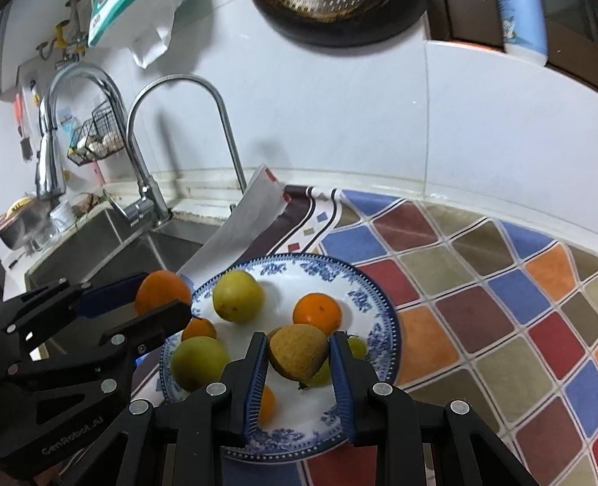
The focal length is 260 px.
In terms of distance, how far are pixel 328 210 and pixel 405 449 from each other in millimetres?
346

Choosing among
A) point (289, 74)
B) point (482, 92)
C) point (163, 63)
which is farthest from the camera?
point (163, 63)

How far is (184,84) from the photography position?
1.269 feet

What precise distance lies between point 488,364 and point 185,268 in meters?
0.34

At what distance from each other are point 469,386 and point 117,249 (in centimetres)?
61.8

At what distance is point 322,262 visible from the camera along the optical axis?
284mm

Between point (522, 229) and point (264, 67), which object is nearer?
point (522, 229)

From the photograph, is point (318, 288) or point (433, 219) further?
point (433, 219)

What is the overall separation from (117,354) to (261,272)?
8.19 inches

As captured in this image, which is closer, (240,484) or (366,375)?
(366,375)

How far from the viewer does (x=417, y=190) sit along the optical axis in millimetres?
318

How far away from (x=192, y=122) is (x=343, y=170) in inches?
11.95

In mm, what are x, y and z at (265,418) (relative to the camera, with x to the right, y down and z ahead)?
(-24, 124, 156)

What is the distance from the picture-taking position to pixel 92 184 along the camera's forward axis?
768 millimetres

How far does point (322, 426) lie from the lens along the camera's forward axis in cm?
14.6

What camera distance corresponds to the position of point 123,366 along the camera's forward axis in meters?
0.08

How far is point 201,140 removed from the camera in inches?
17.91

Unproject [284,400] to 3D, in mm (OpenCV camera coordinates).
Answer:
(-11, 118, 172)

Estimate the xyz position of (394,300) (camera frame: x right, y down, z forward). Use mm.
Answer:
(94, 55, 241)

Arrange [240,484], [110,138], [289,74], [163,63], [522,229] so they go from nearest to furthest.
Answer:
[240,484] < [522,229] < [289,74] < [163,63] < [110,138]

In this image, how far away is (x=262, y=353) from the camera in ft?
0.32

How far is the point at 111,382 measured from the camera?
0.07m

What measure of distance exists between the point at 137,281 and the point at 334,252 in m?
0.22
